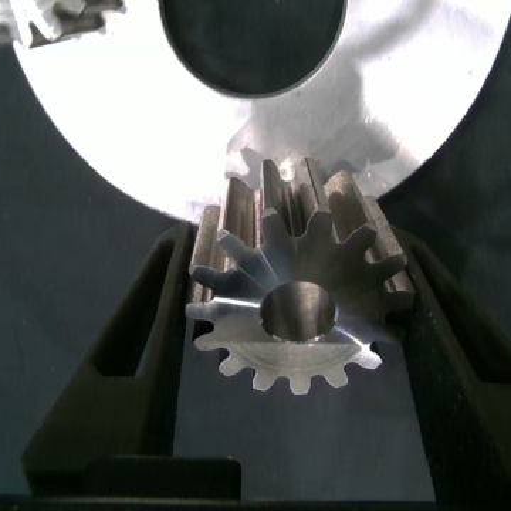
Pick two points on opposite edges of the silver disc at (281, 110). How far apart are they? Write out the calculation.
True span ~ 12.7 cm
Endpoints: (46, 110), (467, 110)
Span in pixels = 467 - 46 = 421 px
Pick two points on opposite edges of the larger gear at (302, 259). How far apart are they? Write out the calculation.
True span ~ 5.6 cm
Endpoints: (293, 390), (310, 162)
Span in pixels = sqrt((310 - 293)**2 + (390 - 162)**2) = 229 px
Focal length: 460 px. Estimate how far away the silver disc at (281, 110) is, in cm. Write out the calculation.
Distance from the camera = focal length * true span / span in pixels = 460 * 12.7 / 421 = 13.9 cm
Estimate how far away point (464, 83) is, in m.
0.133
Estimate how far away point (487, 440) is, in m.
0.070
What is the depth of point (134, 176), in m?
0.150
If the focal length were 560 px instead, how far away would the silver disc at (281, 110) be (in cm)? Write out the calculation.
Distance from the camera = focal length * true span / span in pixels = 560 * 12.7 / 421 = 16.9 cm
